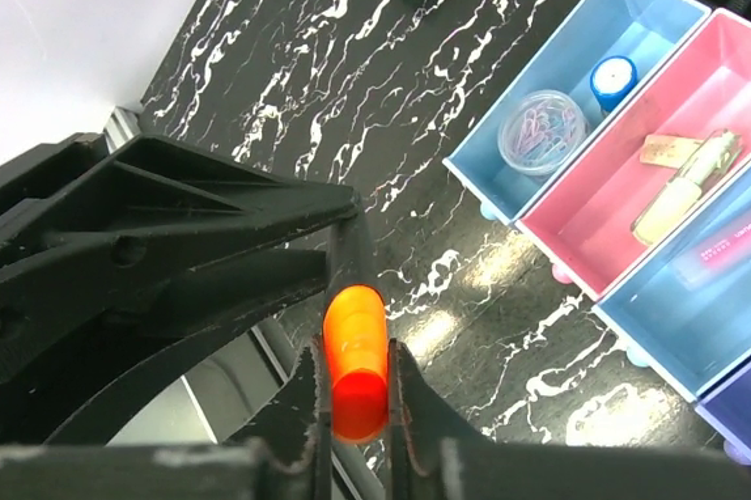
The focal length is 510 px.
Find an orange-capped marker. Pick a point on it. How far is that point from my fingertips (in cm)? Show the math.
Where the fingertips would meet: pixel (364, 351), depth: about 14.9 cm
Orange-capped marker: pixel (355, 318), depth: about 13.5 cm
Ahead = object depth - fingertip depth = 13.5 - 14.9 = -1.4 cm
Right of the fingertips: about -0.2 cm
Down from the fingertips: about -1.0 cm
Straight-line distance = sqrt(ahead^2 + right^2 + down^2) = sqrt((-1.4)^2 + (-0.2)^2 + (-1.0)^2) = 1.7 cm
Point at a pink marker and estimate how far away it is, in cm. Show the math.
Position in the image: (750, 232)
Edge pixels: (726, 227), (747, 257)
Apparent size = sqrt((747 - 726)^2 + (257 - 227)^2) = 37 px
Actual size: about 2.3 cm
Depth = focal length * actual size / apparent size = 510 * 2.3 / 37 = 31.7 cm
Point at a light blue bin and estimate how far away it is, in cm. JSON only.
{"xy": [631, 16], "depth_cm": 36.9}
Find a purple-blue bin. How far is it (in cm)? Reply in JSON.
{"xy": [745, 409], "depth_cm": 32.5}
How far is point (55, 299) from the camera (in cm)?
12.2
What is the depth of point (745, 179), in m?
0.300
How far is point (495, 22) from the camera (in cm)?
44.4
